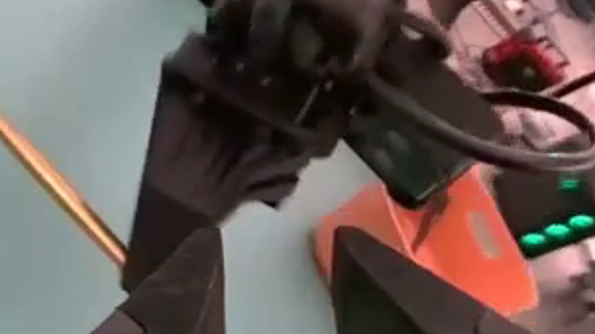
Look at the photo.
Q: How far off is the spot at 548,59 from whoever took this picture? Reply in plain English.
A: The distance from the camera to the spot at 548,59 is 168.5 in.
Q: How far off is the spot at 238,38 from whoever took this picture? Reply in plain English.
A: The distance from the camera to the spot at 238,38 is 7.8 in.
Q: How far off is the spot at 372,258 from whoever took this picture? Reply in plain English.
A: The distance from the camera to the spot at 372,258 is 3.7 in.
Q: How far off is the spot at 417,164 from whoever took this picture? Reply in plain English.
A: The distance from the camera to the spot at 417,164 is 9.6 in.
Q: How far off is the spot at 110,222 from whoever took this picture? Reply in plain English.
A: The distance from the camera to the spot at 110,222 is 14.0 in.
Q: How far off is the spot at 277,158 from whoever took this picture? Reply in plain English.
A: The distance from the camera to the spot at 277,158 is 8.4 in.
